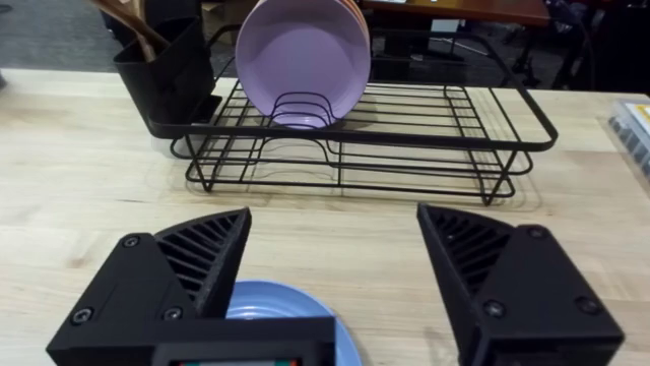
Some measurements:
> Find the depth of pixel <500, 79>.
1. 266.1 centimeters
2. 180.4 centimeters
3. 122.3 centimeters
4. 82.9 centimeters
1
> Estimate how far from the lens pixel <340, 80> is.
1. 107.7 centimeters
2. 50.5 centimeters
2
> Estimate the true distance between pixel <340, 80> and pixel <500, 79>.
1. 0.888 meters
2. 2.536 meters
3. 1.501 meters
2
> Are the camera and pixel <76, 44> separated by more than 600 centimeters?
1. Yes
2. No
2
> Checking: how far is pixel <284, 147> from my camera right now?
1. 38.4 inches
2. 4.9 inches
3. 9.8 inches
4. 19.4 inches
4
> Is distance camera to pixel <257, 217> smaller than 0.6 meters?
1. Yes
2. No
1
